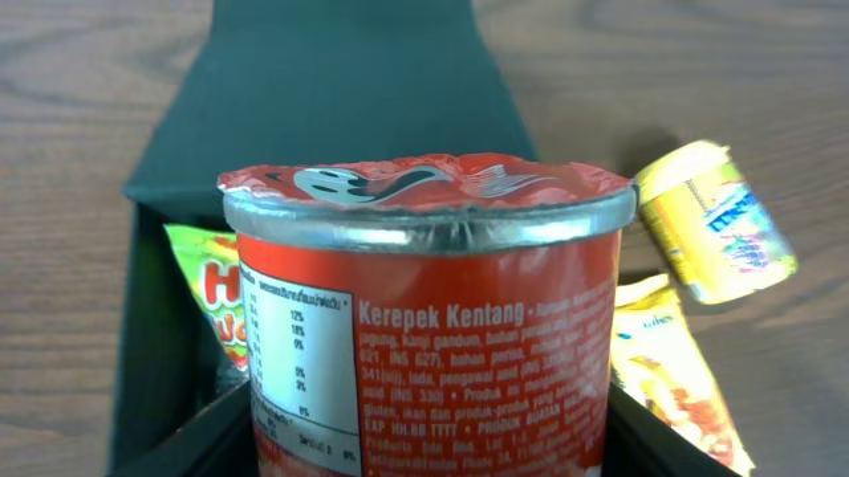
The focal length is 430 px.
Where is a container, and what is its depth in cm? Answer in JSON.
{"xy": [431, 260], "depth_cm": 5.2}
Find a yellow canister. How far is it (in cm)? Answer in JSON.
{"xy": [723, 244], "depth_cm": 23.9}
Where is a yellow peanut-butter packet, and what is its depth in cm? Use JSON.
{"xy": [661, 372], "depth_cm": 24.4}
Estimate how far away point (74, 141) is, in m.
0.288
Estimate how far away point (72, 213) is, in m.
0.274
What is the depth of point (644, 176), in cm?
26.8
